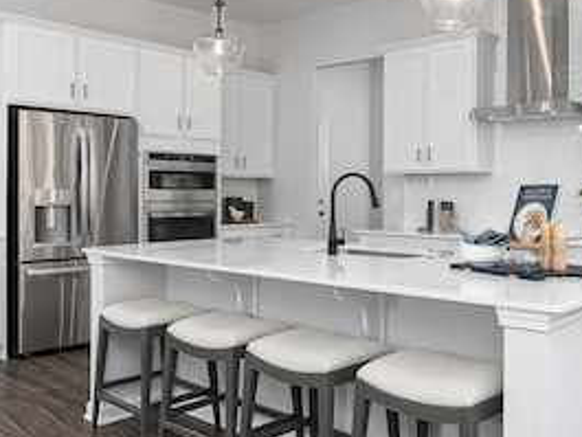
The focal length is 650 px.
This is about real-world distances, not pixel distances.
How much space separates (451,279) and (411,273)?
0.21m

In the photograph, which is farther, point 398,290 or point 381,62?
point 381,62

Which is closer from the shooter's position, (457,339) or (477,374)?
(477,374)

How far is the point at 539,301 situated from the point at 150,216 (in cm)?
440

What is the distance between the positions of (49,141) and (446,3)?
11.5ft

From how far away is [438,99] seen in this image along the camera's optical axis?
516 cm

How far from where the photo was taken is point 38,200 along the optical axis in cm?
503

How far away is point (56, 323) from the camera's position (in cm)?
511

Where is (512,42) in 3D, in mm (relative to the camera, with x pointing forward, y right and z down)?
(4747, 1716, -1353)

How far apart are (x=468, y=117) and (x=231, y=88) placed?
8.77 feet

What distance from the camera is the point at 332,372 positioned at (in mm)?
2318

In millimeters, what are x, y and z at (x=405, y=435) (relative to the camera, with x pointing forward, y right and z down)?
(2576, 466, 861)

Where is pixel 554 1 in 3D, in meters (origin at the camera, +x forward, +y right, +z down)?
(4.48, 1.94, -1.60)

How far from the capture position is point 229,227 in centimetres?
649

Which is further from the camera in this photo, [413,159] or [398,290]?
[413,159]

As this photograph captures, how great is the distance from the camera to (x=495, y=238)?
2577 millimetres

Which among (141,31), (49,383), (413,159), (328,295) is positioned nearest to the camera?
(328,295)

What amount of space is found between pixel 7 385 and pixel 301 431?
7.92ft

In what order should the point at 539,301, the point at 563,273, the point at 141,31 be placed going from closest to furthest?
the point at 539,301 < the point at 563,273 < the point at 141,31

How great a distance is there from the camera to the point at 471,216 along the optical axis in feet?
17.5

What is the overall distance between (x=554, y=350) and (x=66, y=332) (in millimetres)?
4168

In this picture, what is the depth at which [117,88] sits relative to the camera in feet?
18.1

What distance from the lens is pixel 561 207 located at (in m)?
4.67
